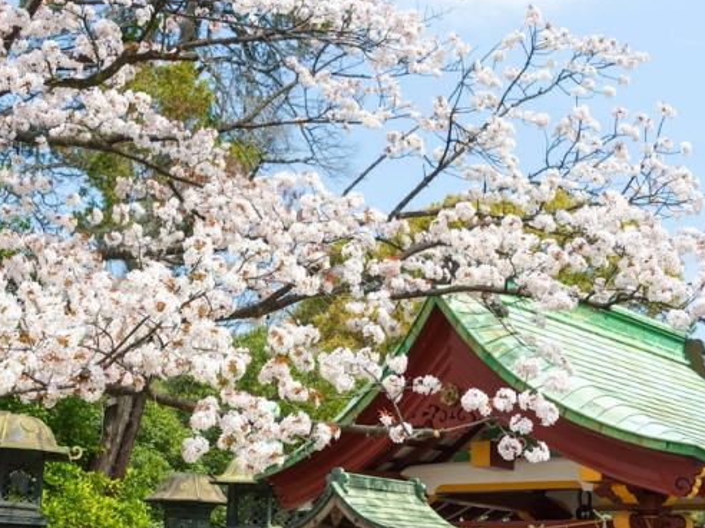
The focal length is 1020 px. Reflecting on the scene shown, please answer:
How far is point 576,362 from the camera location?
7.42m

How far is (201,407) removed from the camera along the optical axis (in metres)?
6.04

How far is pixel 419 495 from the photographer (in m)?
6.07

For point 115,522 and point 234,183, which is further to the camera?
point 115,522

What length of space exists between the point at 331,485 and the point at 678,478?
2.00 metres

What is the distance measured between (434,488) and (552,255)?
185 centimetres

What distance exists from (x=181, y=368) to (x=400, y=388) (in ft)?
5.42

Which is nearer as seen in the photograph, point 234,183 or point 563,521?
point 563,521

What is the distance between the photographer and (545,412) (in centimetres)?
624

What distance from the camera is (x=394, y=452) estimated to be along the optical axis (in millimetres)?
7163

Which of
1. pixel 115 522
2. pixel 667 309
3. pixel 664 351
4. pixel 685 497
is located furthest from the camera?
pixel 115 522

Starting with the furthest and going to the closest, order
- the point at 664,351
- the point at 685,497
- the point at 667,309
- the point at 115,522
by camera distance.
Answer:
the point at 115,522, the point at 664,351, the point at 667,309, the point at 685,497

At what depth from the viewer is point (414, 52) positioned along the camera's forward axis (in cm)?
790

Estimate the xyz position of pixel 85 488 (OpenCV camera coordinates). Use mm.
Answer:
(-3867, 3258, 14653)

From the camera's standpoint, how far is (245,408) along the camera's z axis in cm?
627

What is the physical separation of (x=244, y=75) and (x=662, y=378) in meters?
4.24

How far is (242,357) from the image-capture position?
582 cm

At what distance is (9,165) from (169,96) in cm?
1173

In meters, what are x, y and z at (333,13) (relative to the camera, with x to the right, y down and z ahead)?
(-0.14, -1.80, 7.32)

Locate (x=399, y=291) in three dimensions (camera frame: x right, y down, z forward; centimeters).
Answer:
(32, 19, 717)

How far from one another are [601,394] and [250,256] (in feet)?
8.06

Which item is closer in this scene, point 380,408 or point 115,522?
point 380,408

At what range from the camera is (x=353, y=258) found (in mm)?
7031
